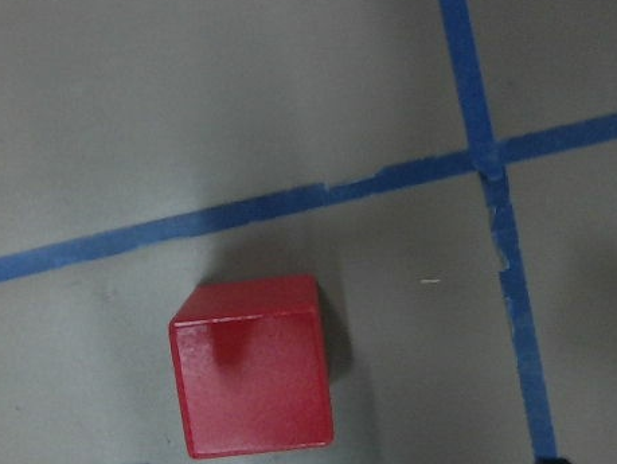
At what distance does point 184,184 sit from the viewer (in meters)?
0.238

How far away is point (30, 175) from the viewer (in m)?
0.236

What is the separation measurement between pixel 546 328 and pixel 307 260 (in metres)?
0.099

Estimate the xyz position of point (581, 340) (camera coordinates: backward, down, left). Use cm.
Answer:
(-24.9, 4.3, -10.8)

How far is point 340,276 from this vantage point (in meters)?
0.244

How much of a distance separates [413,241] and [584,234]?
0.215 feet

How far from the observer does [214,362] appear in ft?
0.639

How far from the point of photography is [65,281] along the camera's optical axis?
0.242 metres

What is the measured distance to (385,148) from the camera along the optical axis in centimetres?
23.7

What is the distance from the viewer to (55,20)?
0.228 m

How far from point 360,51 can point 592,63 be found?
0.279 ft

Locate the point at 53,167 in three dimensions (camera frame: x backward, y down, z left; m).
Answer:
(-0.236, -0.025, 0.097)

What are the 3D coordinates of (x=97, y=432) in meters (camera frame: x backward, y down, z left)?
(-0.252, 0.083, 0.087)

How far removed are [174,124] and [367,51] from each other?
7.7cm

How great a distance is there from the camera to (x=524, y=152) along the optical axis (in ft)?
0.782

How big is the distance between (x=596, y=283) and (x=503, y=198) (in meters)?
0.051

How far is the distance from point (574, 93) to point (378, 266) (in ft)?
0.317

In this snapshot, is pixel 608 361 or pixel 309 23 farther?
pixel 608 361

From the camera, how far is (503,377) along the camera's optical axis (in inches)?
9.87
